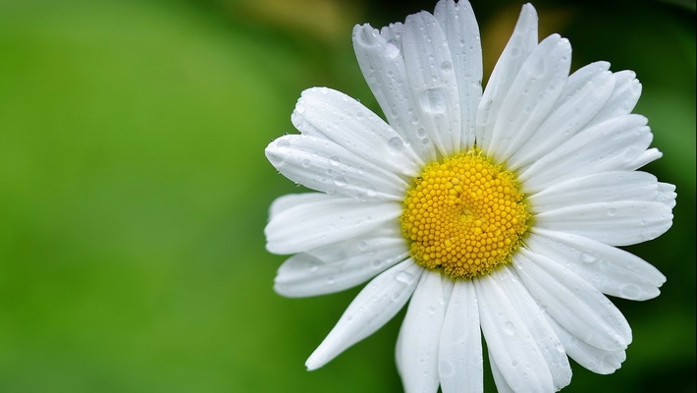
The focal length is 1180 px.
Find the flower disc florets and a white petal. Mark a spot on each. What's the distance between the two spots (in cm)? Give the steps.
Flower disc florets: pixel (464, 215), depth ~ 13.7 cm
White petal: pixel (432, 81), depth ~ 13.4 cm
Gap across the image ~ 1.6 cm
Depth gap = 13.7 - 13.4 = 0.3 cm
Distance = sqrt(gap across the image**2 + depth gap**2) = sqrt(1.6**2 + 0.3**2) = 1.6 cm
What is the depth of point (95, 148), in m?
0.171
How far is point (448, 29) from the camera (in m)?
0.134
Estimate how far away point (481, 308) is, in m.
0.139
